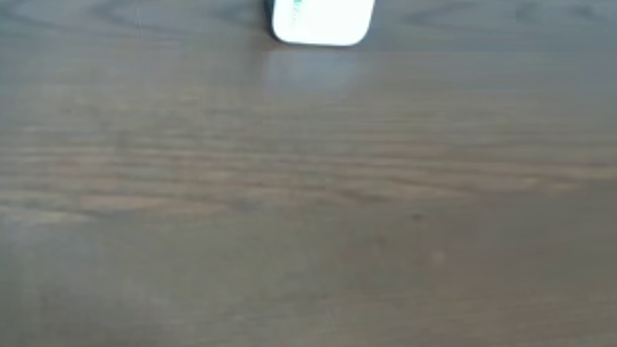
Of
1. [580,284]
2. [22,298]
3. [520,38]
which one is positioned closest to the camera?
[22,298]

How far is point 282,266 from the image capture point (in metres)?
0.388

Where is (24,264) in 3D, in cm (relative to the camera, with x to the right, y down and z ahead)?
(-15.9, 5.1, 34.8)

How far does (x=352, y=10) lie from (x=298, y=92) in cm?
9.3

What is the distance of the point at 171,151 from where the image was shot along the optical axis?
44.1 cm

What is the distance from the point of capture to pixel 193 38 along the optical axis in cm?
54.8

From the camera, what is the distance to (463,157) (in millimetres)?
506

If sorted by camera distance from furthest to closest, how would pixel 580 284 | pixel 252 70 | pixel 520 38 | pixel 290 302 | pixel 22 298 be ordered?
pixel 520 38 > pixel 252 70 > pixel 580 284 > pixel 290 302 > pixel 22 298

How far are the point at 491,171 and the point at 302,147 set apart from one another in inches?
5.77

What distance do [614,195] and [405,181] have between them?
0.553 ft

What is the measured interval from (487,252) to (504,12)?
0.363m

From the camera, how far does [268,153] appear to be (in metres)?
0.461

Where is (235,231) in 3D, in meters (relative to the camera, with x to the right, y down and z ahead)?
(-0.047, 0.036, 0.401)

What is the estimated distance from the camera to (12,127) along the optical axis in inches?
16.73

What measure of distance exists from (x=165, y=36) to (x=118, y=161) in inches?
6.31

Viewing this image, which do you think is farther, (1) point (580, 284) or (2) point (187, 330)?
(1) point (580, 284)

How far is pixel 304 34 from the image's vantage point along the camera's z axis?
56.7 centimetres

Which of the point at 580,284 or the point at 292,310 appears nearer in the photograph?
the point at 292,310

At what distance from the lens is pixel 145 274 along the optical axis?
0.362 metres

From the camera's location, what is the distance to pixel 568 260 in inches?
17.56

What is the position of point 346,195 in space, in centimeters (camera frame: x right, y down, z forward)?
(2.5, 1.5, 44.7)

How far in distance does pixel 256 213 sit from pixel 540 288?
18.9cm

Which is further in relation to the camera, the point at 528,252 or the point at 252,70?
the point at 252,70
